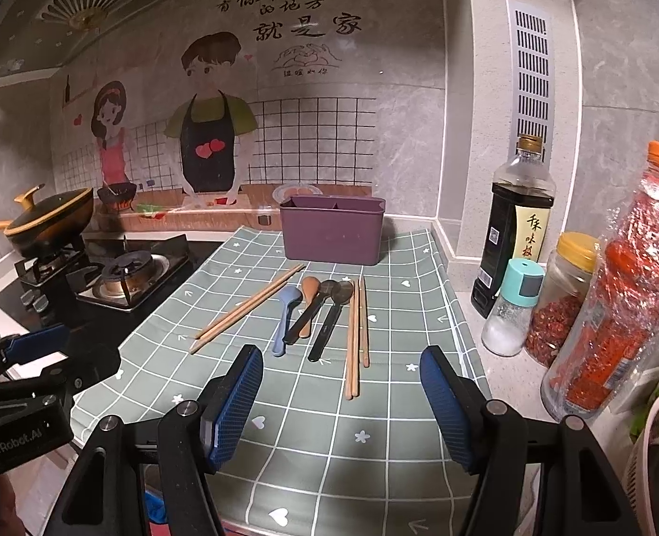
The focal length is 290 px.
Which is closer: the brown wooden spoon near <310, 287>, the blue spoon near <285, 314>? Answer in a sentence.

Of the brown wooden spoon near <310, 287> and the blue spoon near <285, 314>, the one in front from the camera's view is the blue spoon.

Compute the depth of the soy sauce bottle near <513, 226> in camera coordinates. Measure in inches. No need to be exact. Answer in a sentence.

The camera sees the soy sauce bottle near <513, 226> at a depth of 12 inches.

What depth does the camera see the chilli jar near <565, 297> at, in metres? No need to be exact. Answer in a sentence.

The z-distance from the camera to the chilli jar near <565, 297> is 0.26 metres.

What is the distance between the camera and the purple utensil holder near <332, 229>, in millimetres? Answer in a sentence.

Seen from the camera, the purple utensil holder near <332, 229> lies at a depth of 516 millimetres.

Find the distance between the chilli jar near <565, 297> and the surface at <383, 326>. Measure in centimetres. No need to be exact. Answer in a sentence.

The vector from the chilli jar near <565, 297> to the surface at <383, 326> has a length of 24 centimetres.

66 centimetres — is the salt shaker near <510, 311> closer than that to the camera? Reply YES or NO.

YES

